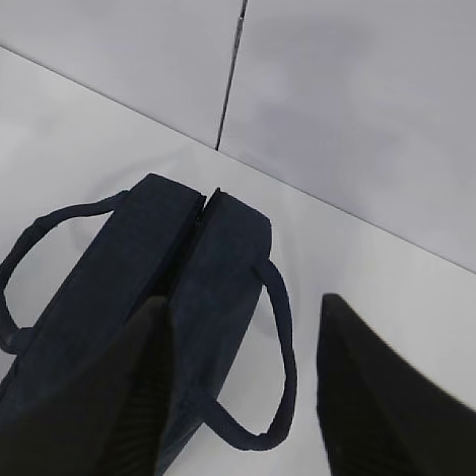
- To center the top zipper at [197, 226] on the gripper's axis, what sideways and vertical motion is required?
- left 1.3 inches, down 3.7 inches
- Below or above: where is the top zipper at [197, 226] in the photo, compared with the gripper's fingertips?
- above
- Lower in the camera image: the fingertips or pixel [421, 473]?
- pixel [421, 473]
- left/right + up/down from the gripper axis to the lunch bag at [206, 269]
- left 0.9 inches, down 4.4 inches
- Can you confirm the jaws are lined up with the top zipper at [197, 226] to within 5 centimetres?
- no
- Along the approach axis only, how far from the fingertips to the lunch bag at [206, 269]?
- around 9.0 inches
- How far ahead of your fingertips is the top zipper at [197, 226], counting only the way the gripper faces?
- around 10.5 inches
